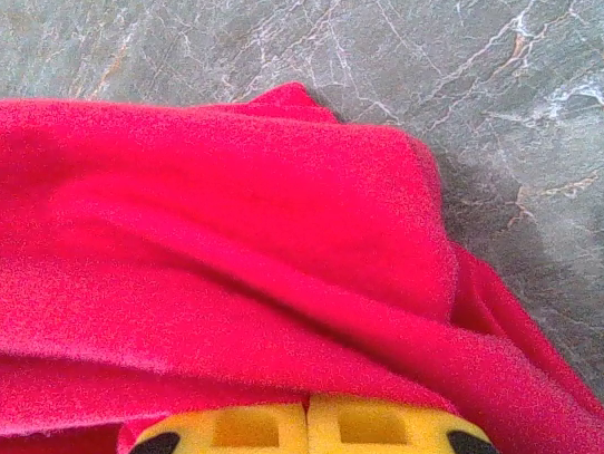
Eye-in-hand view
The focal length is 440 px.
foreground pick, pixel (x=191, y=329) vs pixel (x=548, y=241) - pixel (x=191, y=329)
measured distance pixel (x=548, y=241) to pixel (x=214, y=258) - 11.0 centimeters
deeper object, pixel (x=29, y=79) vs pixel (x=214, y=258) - pixel (x=29, y=79)
